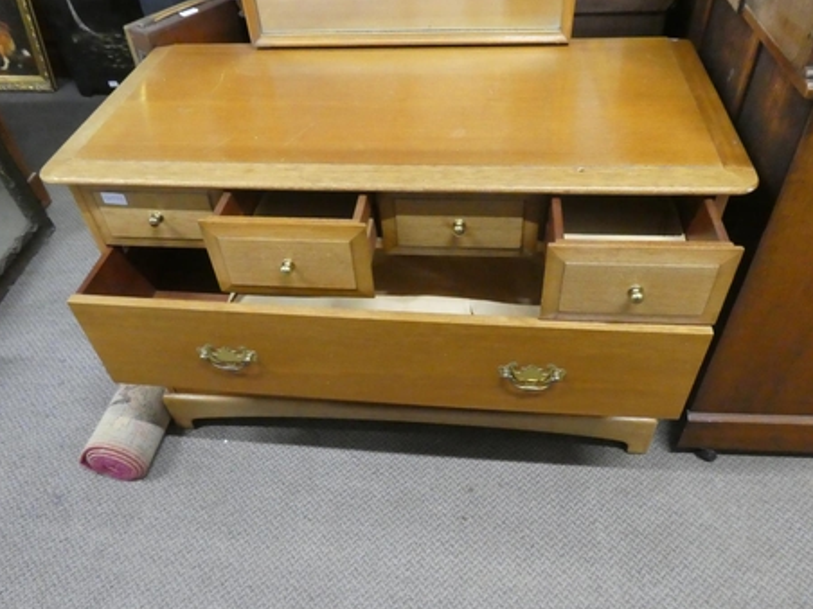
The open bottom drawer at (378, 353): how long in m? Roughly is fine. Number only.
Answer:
0.9
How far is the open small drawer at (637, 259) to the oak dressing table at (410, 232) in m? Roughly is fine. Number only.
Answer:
0.3
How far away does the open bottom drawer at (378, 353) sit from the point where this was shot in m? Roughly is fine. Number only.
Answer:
1.3
